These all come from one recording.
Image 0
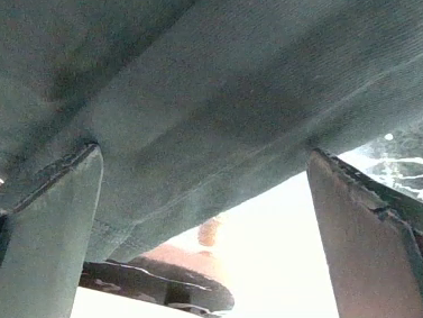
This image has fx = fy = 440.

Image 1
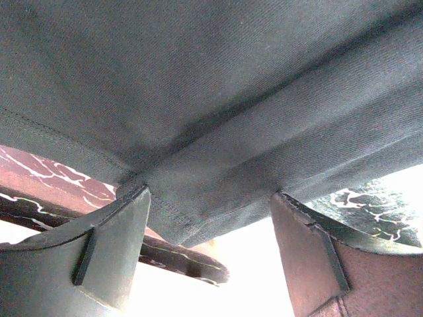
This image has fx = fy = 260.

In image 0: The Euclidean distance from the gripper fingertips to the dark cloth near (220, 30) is 4.9 cm.
